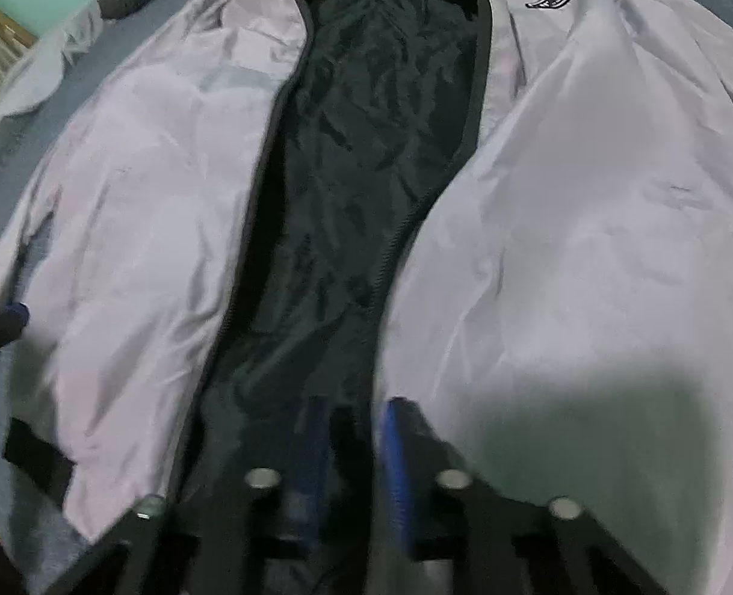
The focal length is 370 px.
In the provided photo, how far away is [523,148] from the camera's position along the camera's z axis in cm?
14.7

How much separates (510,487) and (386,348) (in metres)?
0.069

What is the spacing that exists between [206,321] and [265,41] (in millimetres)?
240

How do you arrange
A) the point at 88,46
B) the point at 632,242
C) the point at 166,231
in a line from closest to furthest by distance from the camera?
the point at 632,242
the point at 166,231
the point at 88,46

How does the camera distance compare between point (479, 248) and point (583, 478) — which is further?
point (479, 248)

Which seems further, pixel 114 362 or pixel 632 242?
pixel 114 362

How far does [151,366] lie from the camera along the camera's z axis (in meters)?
0.167

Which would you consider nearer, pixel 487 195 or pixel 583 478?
pixel 583 478

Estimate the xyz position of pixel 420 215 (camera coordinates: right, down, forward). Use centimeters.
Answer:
(2.3, -3.5, 15.3)

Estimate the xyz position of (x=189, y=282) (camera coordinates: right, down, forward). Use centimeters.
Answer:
(-9.3, -0.8, 17.9)

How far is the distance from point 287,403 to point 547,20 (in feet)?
0.928

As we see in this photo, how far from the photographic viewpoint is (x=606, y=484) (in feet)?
0.305

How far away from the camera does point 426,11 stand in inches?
8.66

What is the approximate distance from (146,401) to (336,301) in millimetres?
114

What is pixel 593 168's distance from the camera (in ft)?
0.439

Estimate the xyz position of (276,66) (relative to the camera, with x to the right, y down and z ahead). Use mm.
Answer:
(-64, -170, 226)

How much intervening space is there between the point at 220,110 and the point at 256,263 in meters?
0.138

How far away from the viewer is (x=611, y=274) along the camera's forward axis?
0.118 meters

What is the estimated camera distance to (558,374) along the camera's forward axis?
0.113 meters

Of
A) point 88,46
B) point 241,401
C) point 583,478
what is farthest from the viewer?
point 88,46

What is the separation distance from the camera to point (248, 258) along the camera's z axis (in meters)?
0.172

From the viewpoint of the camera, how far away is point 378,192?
0.530 ft

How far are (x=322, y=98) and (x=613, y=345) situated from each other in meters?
0.200
